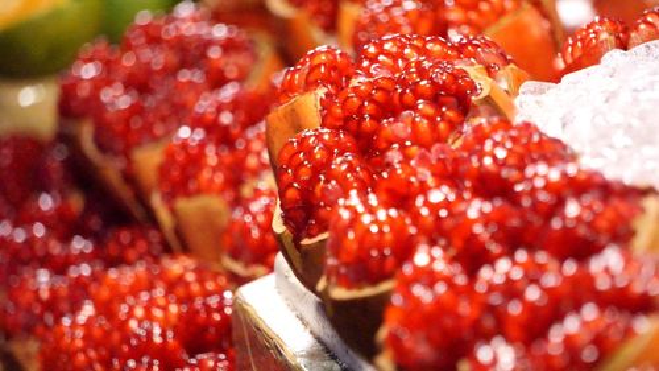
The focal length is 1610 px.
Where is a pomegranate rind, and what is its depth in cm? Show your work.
Location: (103, 167)
Endpoints: (67, 120), (144, 221)
Size in the image = sqrt((144 - 67)^2 + (221 - 120)^2) = 127 px
Physical size ≈ 5.0 cm
Depth = focal length * physical size / size in the image = 1610 * 5.0 / 127 = 63.4 cm
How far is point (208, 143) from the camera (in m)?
0.595
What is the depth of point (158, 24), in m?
0.686
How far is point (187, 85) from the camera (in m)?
0.645
